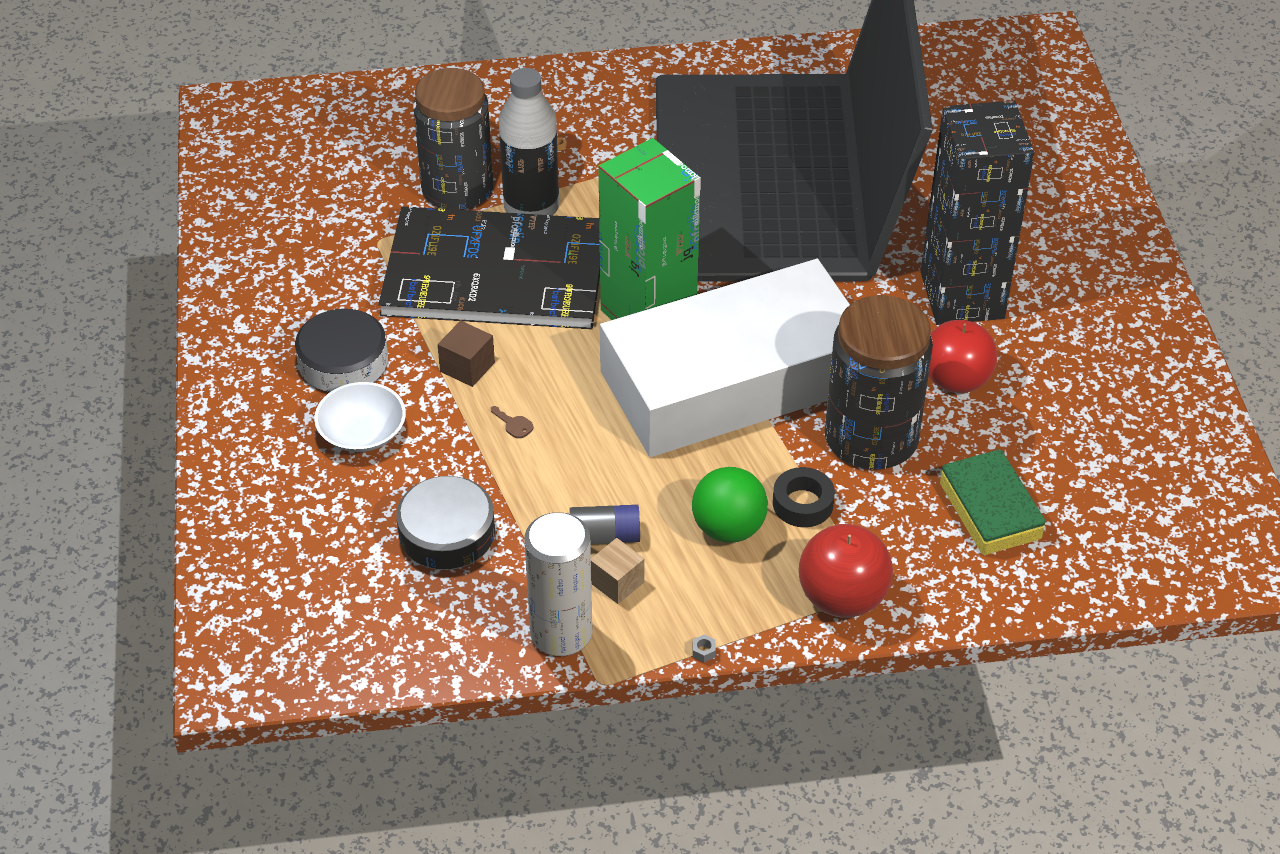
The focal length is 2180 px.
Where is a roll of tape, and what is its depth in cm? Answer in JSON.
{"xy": [805, 483], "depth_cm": 195.8}
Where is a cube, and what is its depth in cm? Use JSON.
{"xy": [466, 353], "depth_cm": 202.7}
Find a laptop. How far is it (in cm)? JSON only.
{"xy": [803, 154], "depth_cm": 225.2}
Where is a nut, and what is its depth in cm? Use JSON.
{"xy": [707, 643], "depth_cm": 184.5}
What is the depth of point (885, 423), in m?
1.929
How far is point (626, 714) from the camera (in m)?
2.702
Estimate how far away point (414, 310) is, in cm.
210.4
